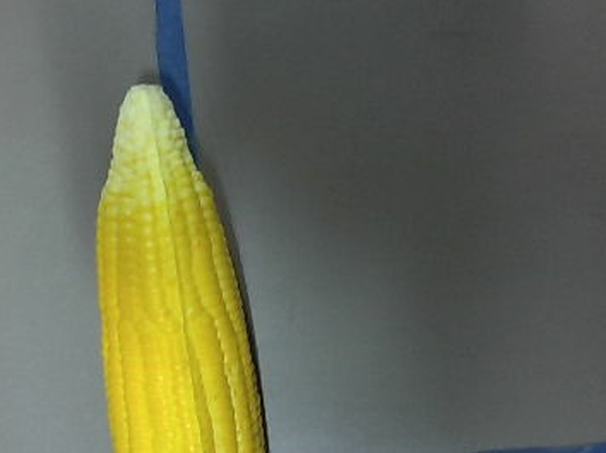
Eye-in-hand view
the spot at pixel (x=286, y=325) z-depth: 288 mm
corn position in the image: (x=184, y=407)
